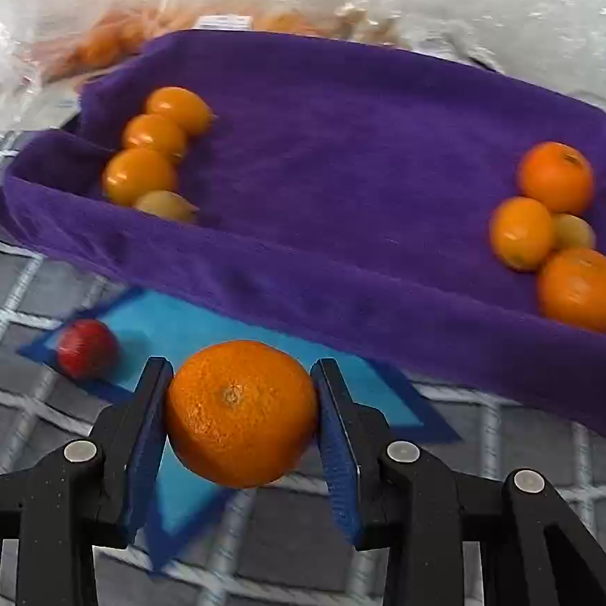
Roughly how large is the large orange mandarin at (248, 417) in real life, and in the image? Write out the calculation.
Actual size ~ 3.6 cm
Edges: (171, 383), (308, 443)
Size in pixels = sqrt((308 - 171)**2 + (443 - 383)**2) = 150 px
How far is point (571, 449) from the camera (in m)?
0.115
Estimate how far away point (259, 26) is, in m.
0.308
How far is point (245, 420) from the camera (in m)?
0.092
